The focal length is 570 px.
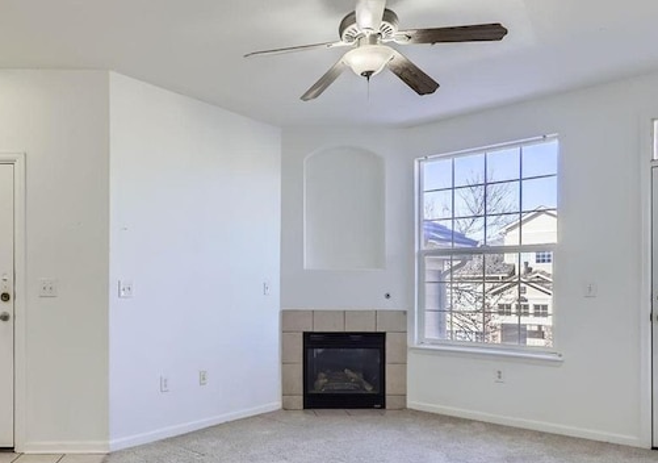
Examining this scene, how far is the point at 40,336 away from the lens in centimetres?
324

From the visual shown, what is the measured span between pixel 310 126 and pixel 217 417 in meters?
2.54

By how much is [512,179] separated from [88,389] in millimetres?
3453

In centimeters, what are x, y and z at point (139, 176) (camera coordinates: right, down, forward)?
(-127, -35, 370)

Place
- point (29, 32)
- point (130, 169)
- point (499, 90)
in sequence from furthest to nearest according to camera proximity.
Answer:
point (499, 90) → point (130, 169) → point (29, 32)

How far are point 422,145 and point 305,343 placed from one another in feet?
6.26

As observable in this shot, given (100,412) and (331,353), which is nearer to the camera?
(100,412)

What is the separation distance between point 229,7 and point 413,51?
119 centimetres

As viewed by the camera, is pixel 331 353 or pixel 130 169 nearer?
pixel 130 169

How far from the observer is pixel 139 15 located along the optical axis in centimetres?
290

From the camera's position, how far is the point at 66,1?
8.90 feet

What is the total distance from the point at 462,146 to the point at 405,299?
129 centimetres

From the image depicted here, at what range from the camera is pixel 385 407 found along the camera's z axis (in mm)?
4831

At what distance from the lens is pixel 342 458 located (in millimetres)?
3313

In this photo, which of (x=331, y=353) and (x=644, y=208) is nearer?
(x=644, y=208)

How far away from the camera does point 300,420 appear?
429cm

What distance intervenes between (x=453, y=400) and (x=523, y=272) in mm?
1123

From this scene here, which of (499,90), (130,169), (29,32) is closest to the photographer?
(29,32)

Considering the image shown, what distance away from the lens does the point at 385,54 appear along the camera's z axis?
9.15 ft

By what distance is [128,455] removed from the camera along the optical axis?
3173mm

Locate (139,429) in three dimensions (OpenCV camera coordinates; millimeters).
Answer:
(-1260, 1314, 3478)

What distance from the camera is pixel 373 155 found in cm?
521

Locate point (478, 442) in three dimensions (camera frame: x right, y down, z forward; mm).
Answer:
(960, 1413, 3819)
